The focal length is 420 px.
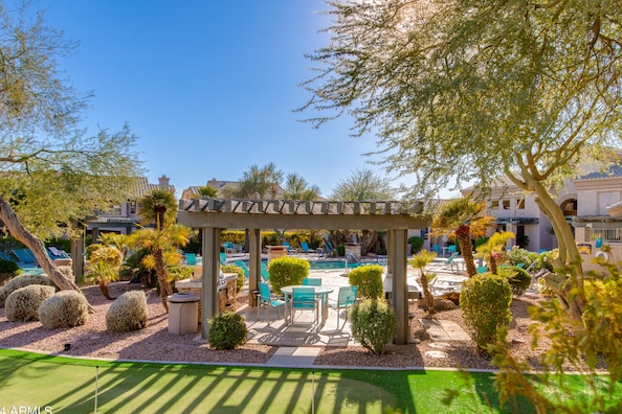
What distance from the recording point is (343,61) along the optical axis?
7.62 meters

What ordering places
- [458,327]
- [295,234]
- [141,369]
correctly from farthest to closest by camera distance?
[295,234]
[458,327]
[141,369]

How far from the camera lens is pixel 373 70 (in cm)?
745

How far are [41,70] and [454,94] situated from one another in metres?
12.1

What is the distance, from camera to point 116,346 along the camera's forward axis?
8734mm

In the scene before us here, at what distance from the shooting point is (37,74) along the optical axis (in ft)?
41.0

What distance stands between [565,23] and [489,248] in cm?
877

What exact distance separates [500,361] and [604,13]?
603 cm

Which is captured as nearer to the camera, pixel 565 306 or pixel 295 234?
pixel 565 306

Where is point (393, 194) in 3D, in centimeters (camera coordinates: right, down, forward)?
(152, -22, 776)

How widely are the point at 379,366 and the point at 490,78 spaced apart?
5.06 metres

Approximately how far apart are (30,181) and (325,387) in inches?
474

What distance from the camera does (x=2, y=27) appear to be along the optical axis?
11.8 metres

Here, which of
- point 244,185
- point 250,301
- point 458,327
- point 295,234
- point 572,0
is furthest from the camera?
point 244,185

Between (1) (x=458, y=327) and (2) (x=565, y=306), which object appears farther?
(1) (x=458, y=327)

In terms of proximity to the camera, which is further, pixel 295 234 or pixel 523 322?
pixel 295 234

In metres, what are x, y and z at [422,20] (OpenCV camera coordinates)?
(1.95, -3.27, 7.35)

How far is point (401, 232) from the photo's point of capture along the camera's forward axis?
29.1 feet

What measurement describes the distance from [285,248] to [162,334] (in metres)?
16.7

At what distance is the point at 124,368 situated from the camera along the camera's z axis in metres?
7.38

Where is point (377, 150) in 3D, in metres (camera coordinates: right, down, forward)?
(1.27, -1.09, 7.99)

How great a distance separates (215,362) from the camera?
769 cm

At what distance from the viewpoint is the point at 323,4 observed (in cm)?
753
